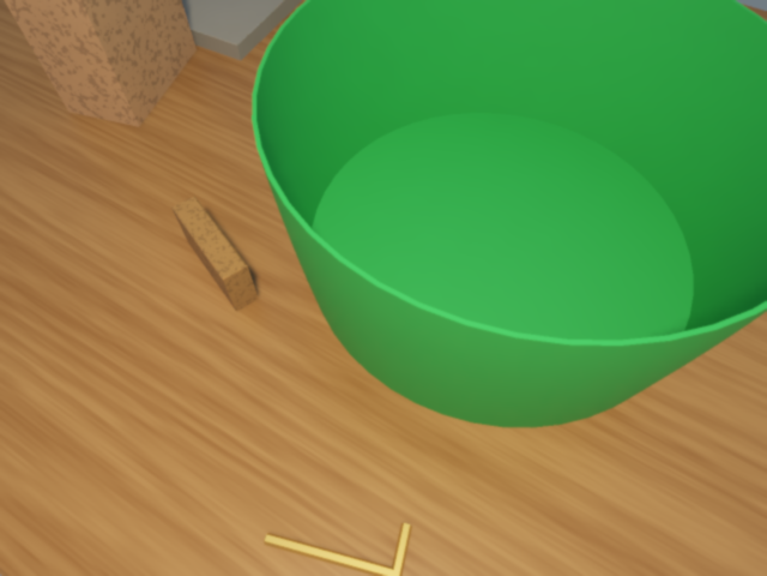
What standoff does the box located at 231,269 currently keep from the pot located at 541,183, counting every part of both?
2.5 cm
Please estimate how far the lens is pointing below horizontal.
58°
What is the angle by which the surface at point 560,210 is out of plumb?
90°
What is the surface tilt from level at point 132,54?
90°
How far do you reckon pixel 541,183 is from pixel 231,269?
18.8 cm
